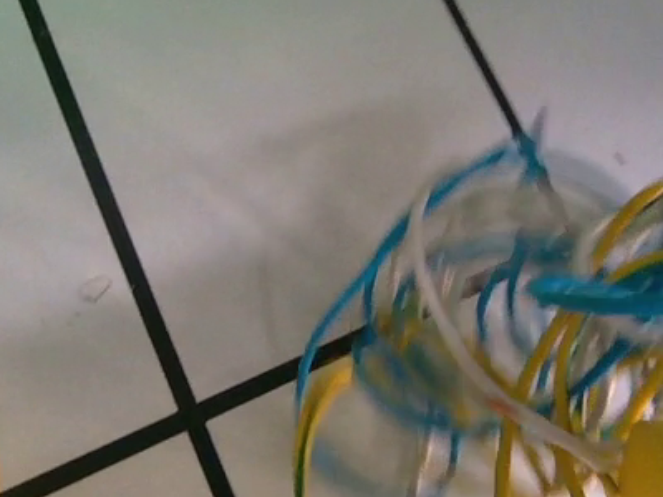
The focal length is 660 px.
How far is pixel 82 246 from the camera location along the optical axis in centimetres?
12.7

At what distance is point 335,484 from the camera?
5.18 inches

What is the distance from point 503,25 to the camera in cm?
17.3

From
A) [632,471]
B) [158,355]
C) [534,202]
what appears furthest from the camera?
[534,202]

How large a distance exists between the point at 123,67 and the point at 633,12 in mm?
144

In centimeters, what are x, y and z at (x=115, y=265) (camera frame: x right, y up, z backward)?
(-4.3, -0.3, -12.8)

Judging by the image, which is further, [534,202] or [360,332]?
[534,202]

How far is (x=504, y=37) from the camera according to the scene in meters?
0.172

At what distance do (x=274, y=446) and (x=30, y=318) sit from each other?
53 mm

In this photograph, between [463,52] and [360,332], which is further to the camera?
[463,52]

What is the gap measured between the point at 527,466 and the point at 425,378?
0.099 ft

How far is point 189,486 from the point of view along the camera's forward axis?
12.3cm

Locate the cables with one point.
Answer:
[547, 363]

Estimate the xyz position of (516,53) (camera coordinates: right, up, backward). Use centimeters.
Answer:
(4.8, 5.1, -17.2)

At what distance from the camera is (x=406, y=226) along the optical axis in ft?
0.490

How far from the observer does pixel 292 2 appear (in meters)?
0.155

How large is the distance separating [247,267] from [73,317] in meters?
0.036

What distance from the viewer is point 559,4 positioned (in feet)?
0.594
